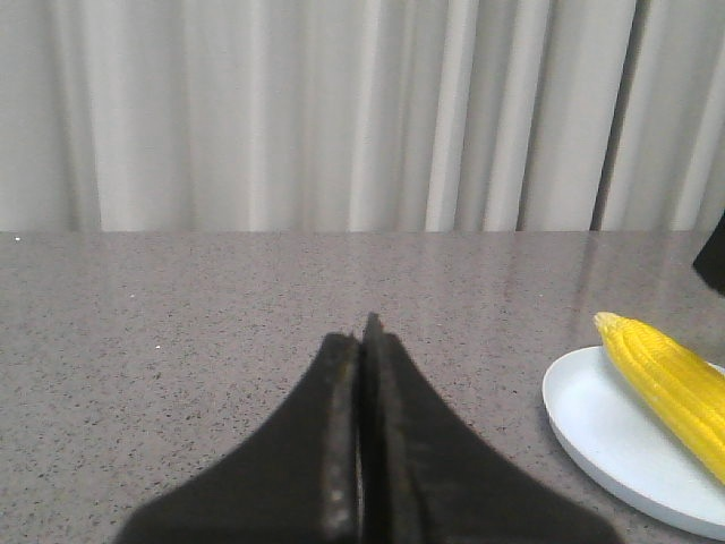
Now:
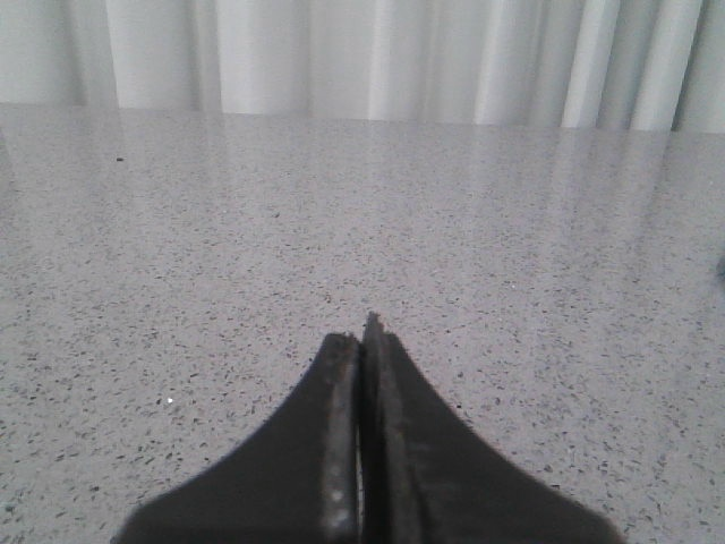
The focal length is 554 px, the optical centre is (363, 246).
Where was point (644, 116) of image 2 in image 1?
[492, 218]
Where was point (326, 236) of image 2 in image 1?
[207, 398]
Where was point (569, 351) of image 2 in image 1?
hidden
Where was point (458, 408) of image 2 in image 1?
out of view
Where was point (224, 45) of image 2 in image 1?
[103, 169]
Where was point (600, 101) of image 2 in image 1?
[456, 207]
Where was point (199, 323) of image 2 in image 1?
[84, 531]
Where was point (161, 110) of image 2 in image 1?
[36, 231]
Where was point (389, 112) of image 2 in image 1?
[270, 224]
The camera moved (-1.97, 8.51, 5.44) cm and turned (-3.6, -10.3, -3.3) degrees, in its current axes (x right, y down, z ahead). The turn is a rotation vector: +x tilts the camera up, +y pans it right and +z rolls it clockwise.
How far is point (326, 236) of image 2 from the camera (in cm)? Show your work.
In image 1: (207, 398)
Lens distortion: small
With the camera's turn undone = (207, 398) rotated by (3.6, 10.3, 3.3) degrees = (305, 351)
Parallax in y = 351 − 236 = 115 px
Pixels from centre = 351 − 246 = 105 px
Depth = (focal length × move down − pixels from centre × move ahead) ÷ parallax = (554 × 8.51 − 105 × 5.44) ÷ 115 = (4714.54 − 571.2) ÷ 115 = 4143.34 ÷ 115 = 36.0 cm
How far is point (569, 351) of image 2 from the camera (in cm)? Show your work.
In image 1: hidden, so can't triangulate
Estimated depth ≈ 25.7 cm
